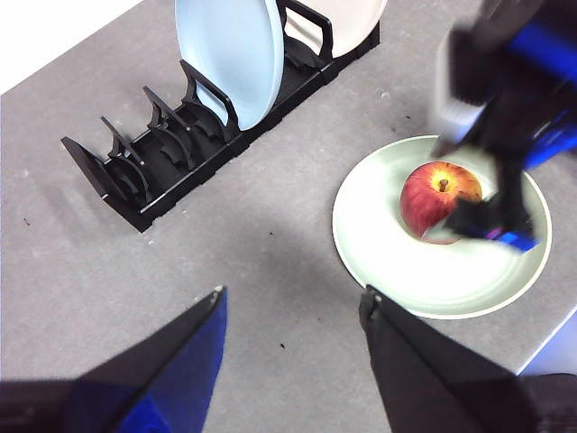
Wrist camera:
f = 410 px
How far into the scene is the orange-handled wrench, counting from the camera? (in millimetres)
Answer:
I can't find the orange-handled wrench in this picture.
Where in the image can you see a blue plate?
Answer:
(229, 58)
